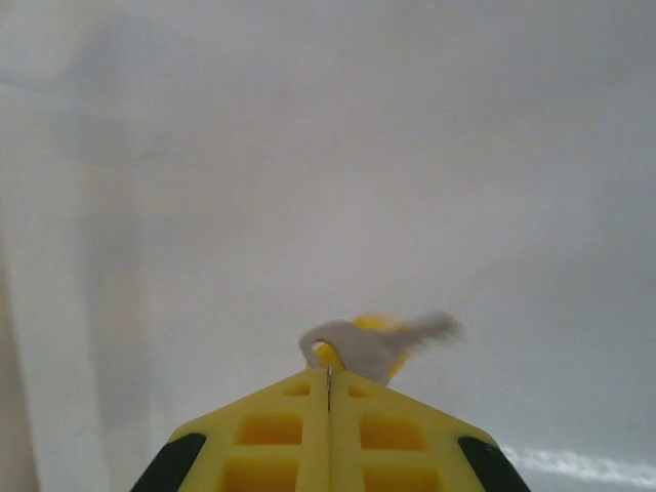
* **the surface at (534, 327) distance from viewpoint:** 0.184 m
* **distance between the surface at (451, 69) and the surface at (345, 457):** 0.193 m
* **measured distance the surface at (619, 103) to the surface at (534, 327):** 0.100 m
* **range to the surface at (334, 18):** 0.236 m
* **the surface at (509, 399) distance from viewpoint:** 0.193 m
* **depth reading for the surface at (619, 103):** 0.160 m
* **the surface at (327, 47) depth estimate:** 0.240 m
